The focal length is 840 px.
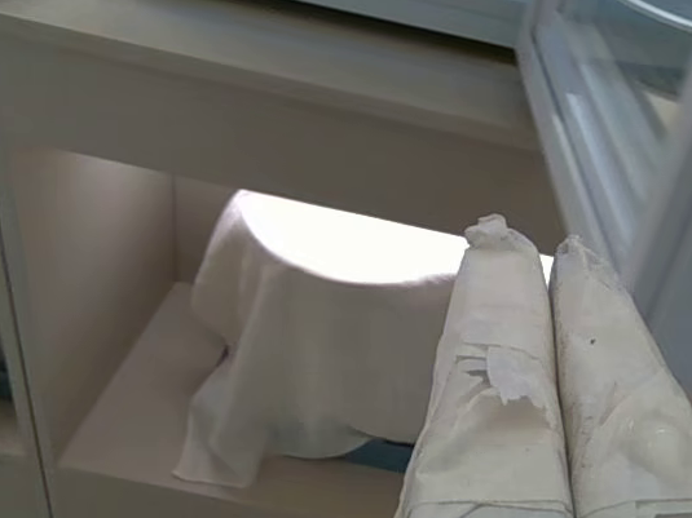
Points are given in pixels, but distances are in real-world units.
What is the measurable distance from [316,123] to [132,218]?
0.45 meters

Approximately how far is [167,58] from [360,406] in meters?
0.43

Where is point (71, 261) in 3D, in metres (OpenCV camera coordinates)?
(-0.265, 0.005, 0.886)

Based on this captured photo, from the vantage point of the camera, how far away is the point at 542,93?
1.764ft

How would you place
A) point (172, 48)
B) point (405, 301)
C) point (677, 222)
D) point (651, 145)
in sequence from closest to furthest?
1. point (677, 222)
2. point (651, 145)
3. point (172, 48)
4. point (405, 301)

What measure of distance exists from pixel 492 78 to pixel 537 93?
11.3 cm

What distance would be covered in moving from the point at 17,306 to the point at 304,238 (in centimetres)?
27.3

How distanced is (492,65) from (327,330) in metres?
0.33

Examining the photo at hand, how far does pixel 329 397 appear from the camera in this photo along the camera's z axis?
35.79 inches

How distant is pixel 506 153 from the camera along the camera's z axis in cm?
61.3

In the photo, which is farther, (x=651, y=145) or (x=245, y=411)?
(x=245, y=411)

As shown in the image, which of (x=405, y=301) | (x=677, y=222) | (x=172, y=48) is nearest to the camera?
(x=677, y=222)

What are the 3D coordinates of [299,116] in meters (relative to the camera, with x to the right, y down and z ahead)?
(-0.031, -0.102, 0.635)

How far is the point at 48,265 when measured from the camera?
837mm

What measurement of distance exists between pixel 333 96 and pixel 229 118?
0.274ft

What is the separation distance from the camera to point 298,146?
2.134 ft

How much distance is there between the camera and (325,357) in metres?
0.89

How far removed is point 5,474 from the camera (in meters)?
0.96

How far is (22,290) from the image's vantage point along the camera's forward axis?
2.672 ft

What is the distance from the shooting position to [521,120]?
0.61 metres

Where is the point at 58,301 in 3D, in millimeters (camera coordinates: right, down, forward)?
(-276, 44, 877)

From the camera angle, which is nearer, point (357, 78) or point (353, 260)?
point (357, 78)

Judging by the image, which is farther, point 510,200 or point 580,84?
point 510,200
